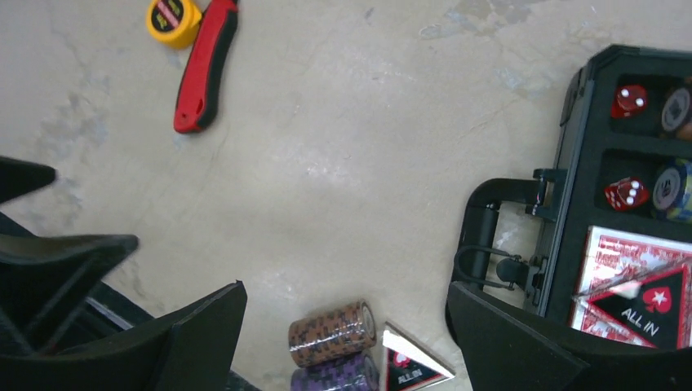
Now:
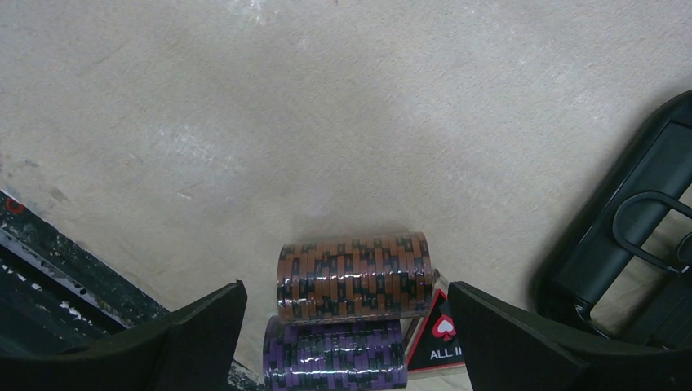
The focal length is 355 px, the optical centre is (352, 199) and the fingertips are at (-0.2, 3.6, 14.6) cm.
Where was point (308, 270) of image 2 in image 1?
[302, 330]
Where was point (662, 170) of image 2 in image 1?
[474, 233]
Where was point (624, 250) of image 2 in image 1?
[475, 282]
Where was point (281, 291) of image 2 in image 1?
[291, 344]
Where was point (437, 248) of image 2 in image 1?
[382, 305]
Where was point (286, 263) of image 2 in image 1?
[292, 329]
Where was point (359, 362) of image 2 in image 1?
[340, 381]
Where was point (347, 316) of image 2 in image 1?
[326, 352]
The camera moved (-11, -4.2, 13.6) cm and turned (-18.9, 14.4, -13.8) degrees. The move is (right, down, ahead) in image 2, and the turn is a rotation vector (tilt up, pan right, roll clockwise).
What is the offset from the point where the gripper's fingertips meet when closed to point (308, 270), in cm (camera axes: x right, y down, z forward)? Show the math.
Match in image 1: (302, 330)
Lens distortion: small
With the camera's turn undone = (302, 330) rotated by (18.9, -14.4, 13.8) degrees = (194, 186)
Shift in x = 194 - 308 = -114 px
Pixels from centre = 194 - 352 = -158 px
Depth = (focal length * move right - pixels from centre * move ahead) / shift = (355 * (-11) - (-158) * 13.6) / (-114) = (-3905 - (-2148.8)) / (-114) = -1756.2 / (-114) = 15.4 cm
Right of the camera = (x - centre x) * depth / focal length = (308 - 352) * 15.4 / 355 = -1.9 cm
Down from the camera = (y - centre y) * depth / focal length = (270 - 199) * 15.4 / 355 = 3.1 cm
Offset = (right, down, depth) - fingertips = (-1.9, 3.1, 15.4) - (-0.2, 3.6, 14.6) = (-1.7, -0.5, 0.8) cm
If I closed now, would that point be between the fingertips? maybe
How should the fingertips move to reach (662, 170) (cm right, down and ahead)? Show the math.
Match in image 1: (474, 233)
Lens distortion: small
With the camera's turn undone = (474, 233) rotated by (18.9, -14.4, 13.8) degrees = (384, 133)
Shift in x = 384 - 662 = -278 px
Pixels from centre = 384 - 352 = 32 px
Depth = (focal length * move right - pixels from centre * move ahead) / shift = (355 * (-11) - 32 * 13.6) / (-278) = (-3905 - 435.2) / (-278) = -4340.2 / (-278) = 15.6 cm
Right of the camera ≈ 13.8 cm
Down from the camera ≈ -1.3 cm
Offset = (right, down, depth) - fingertips = (13.8, -1.3, 15.6) - (-0.2, 3.6, 14.6) = (14.0, -4.9, 1.0) cm
If I closed now, would that point be between the fingertips? no
